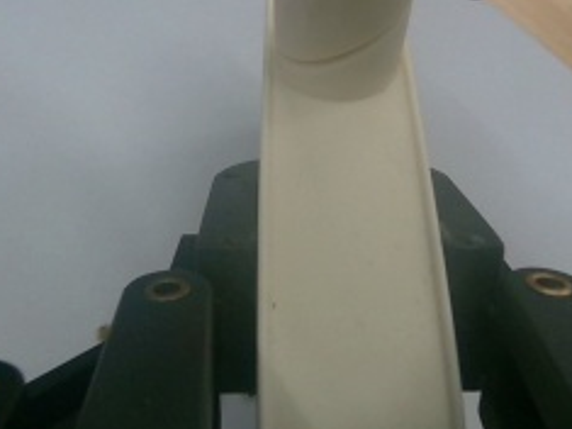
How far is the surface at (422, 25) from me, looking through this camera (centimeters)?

24.3 centimeters.

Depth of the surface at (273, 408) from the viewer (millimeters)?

66 millimeters.

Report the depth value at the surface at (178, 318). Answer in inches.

2.7 inches.

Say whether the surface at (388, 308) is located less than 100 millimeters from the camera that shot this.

Yes.

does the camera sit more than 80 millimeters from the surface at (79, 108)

Yes.

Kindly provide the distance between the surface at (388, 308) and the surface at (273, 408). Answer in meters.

0.020 meters.

